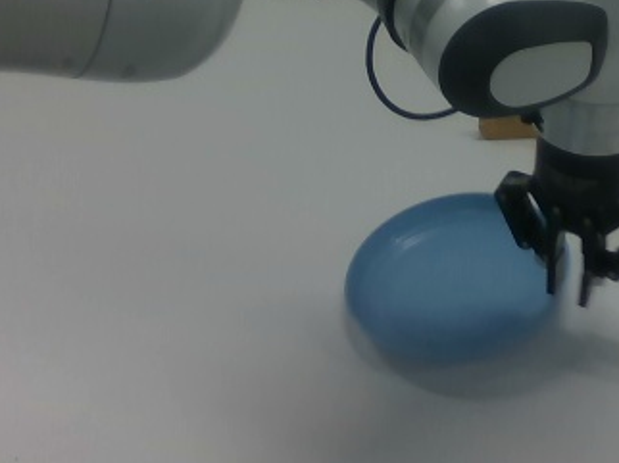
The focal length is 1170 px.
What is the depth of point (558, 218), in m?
0.879
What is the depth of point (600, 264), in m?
0.904
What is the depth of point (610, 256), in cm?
90.9
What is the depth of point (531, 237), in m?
0.919
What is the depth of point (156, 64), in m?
0.595
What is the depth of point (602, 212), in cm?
86.7
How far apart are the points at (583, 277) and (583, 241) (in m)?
0.045
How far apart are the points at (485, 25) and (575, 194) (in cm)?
19.6
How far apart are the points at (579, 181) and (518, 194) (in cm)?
9.1
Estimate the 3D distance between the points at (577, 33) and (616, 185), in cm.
16.8
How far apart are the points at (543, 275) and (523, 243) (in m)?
0.038
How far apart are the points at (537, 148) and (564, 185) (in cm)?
3.4
